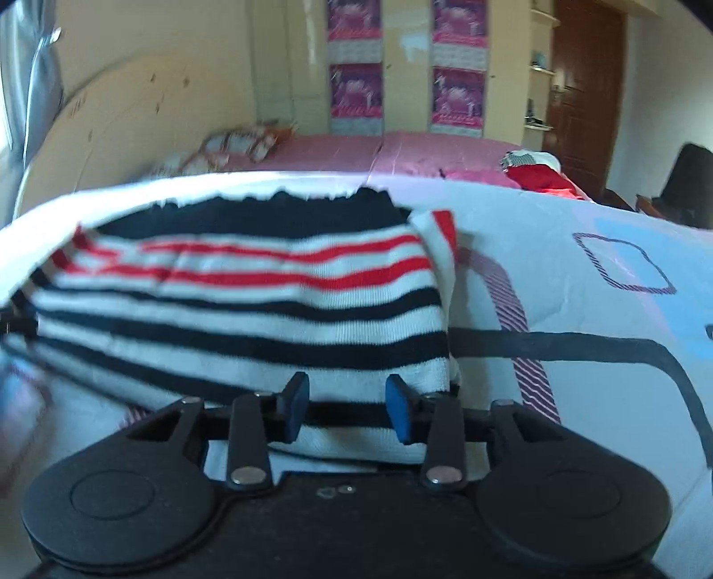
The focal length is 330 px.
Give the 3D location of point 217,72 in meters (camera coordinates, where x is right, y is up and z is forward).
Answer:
(-0.799, 1.410, 1.524)

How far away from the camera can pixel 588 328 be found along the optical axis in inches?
8.01

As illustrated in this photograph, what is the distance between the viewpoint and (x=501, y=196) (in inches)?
14.98

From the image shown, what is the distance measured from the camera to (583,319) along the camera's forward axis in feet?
0.69

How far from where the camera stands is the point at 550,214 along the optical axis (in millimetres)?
345

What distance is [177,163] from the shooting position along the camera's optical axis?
1.07 meters

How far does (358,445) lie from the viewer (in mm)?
146

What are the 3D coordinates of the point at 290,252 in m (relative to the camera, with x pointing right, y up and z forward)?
(-0.047, 0.042, 0.259)

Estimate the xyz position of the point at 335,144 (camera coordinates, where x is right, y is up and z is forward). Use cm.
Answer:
(-7.9, 87.3, 164.6)

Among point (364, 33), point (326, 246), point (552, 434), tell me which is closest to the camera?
point (552, 434)

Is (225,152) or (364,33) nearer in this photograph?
(225,152)

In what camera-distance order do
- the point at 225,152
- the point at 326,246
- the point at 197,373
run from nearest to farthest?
the point at 197,373 < the point at 326,246 < the point at 225,152

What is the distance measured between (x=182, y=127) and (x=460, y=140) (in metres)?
1.47

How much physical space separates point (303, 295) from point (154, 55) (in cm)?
165.7

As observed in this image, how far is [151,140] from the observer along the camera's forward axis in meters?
1.19

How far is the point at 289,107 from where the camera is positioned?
217.3 centimetres

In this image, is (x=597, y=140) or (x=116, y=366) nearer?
(x=116, y=366)

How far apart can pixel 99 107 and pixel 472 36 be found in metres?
2.29

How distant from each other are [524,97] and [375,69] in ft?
3.67

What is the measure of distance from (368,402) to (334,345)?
4.1 cm

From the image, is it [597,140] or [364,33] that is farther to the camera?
[597,140]

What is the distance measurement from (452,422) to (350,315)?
0.429 ft

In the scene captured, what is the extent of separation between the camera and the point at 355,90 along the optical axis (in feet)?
6.71
